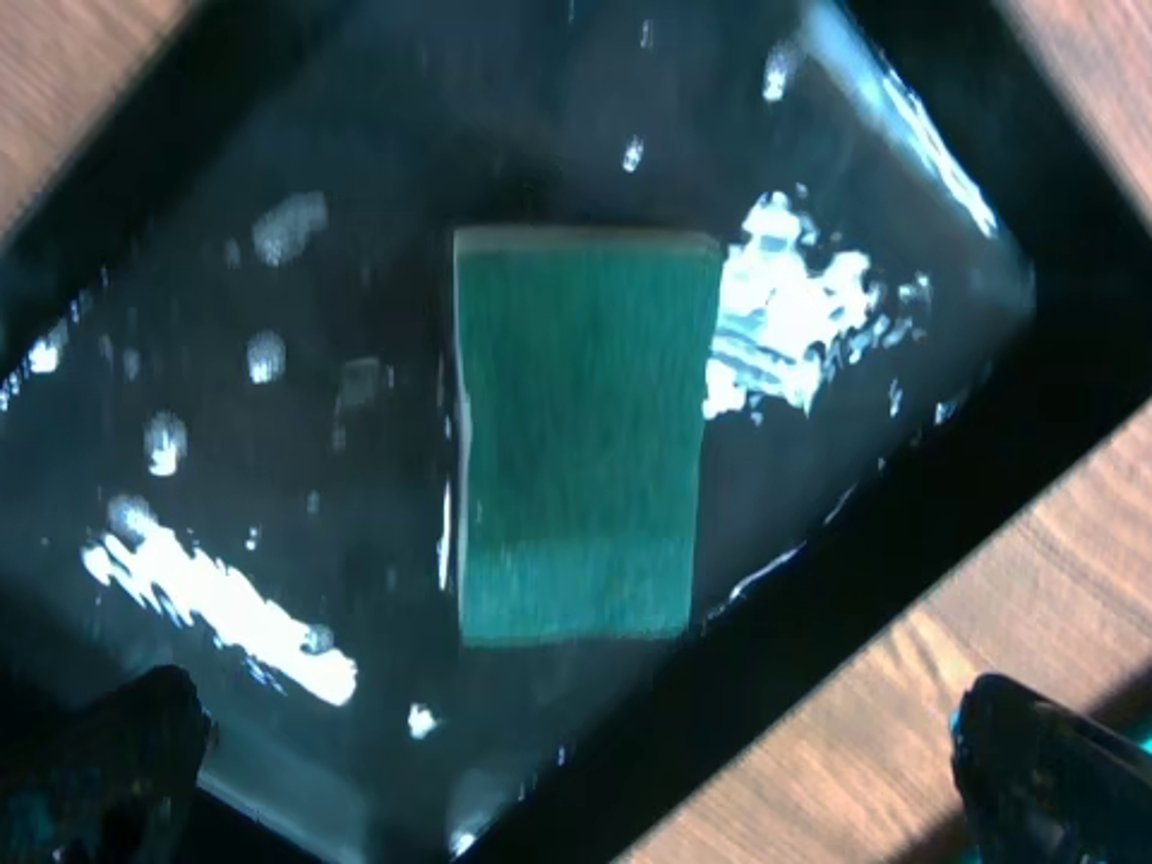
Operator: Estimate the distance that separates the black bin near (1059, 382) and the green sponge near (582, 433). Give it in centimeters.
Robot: Estimated: 11.8 cm.
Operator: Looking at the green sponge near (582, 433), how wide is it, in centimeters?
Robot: About 5.3 cm.
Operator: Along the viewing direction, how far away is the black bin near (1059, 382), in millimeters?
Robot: Somewhere near 187 mm.
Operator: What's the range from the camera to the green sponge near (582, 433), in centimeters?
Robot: 16.7 cm or so.
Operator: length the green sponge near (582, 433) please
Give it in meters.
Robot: My estimate is 0.093 m.
